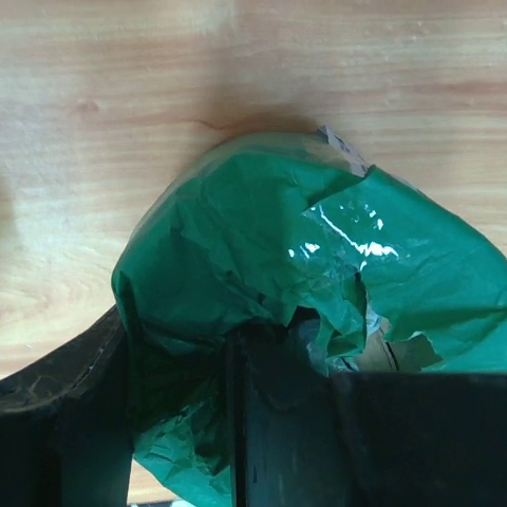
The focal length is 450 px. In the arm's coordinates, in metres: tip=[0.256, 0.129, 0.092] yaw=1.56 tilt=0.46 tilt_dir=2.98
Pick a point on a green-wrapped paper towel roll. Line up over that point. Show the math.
Green-wrapped paper towel roll: at (285, 232)
Spot straight below the gripper: (183, 305)
Error right in the image ≈ 0.026 m
Error up in the image ≈ 0.035 m
Image right, in the arm's axes = (cos(yaw), sin(yaw)) = (cos(1.56), sin(1.56)) = (0.011, 1.000)
Image up, in the arm's axes = (-sin(yaw), cos(yaw)) = (-1.000, 0.011)
Move = error right * image right + error up * image up = 0.026 * (0.011, 1.000) + 0.035 * (-1.000, 0.011) = (-0.035, 0.026) m
Target = tip + move = (0.256, 0.129) + (-0.035, 0.026) = (0.221, 0.155) m
Distance to move = sqrt((-0.035)^2 + 0.026^2) = 0.044 m
Lined up before moving (within 0.02 m)? 0.044 >= 0.02, so no
